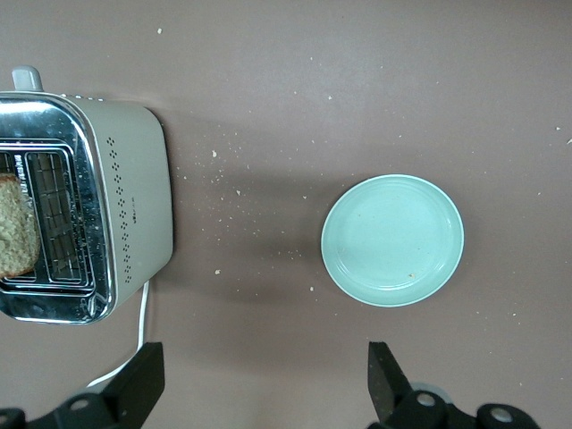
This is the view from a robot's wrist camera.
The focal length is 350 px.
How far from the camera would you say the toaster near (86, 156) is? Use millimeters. 332 millimeters or so.
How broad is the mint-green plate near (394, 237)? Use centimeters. 19.9 centimeters
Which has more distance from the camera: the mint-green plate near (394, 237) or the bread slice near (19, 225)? The mint-green plate is further.
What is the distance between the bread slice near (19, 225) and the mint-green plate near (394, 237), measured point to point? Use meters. roughly 0.462 meters
